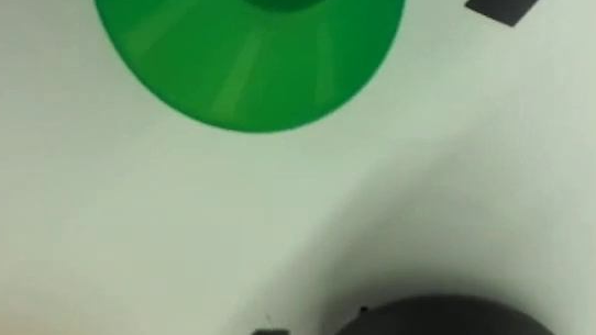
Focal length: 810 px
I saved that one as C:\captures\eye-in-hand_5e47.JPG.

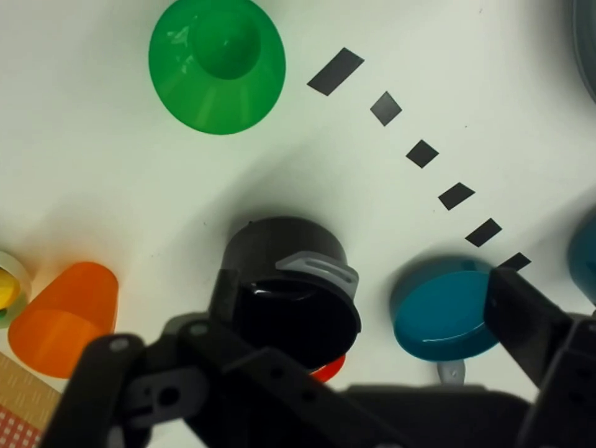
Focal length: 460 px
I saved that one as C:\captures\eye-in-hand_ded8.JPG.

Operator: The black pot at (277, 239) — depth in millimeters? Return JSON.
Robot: {"result_mm": 343}
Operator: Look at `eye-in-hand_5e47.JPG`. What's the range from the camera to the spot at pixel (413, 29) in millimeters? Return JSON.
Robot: {"result_mm": 276}
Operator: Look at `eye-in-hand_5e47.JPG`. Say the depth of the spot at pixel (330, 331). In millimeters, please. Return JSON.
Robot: {"result_mm": 329}
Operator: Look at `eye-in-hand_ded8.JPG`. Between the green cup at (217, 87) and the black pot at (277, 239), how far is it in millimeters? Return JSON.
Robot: {"result_mm": 129}
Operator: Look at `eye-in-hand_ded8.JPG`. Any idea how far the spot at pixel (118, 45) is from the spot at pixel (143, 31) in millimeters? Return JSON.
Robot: {"result_mm": 21}
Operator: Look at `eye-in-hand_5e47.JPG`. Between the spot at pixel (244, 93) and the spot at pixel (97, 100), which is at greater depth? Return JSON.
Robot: {"result": "spot at pixel (97, 100)"}
